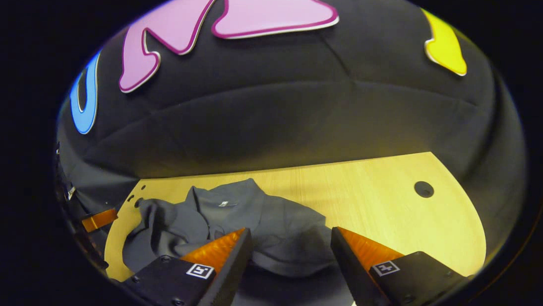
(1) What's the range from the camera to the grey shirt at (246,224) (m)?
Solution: About 0.266m
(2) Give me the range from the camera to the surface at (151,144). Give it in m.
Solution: About 0.292m
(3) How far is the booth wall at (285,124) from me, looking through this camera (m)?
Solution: About 0.260m
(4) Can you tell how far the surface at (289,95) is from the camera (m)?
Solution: About 0.214m
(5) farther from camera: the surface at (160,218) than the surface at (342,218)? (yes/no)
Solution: Yes
